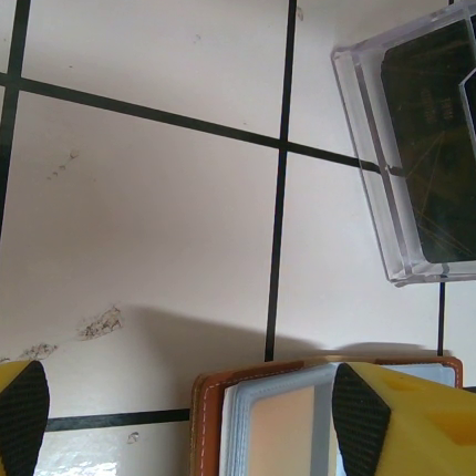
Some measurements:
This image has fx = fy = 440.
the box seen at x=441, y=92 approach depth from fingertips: 11.1 centimeters
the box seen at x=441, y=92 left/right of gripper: right
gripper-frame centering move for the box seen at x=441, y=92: right 10.1 centimeters, up 4.2 centimeters
